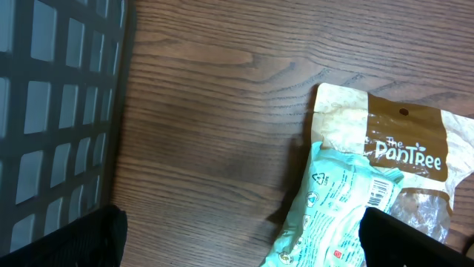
1. Turned upside down, would this picture show the teal packet @ (344,188) on the gripper's right?
[1] yes [2] no
2
2. For someone behind the camera facing the same way, is the PanTree pouch @ (412,137) on their right-hand side?
[1] yes [2] no
1
3. Turn the image a quarter turn counterclockwise. Which of the teal packet @ (344,188) or the PanTree pouch @ (412,137) would then be further left?
[1] the teal packet [2] the PanTree pouch
2
4. If the teal packet @ (344,188) were pushed a little toward the left edge of the frame, would it get farther from the centre?
[1] yes [2] no
2
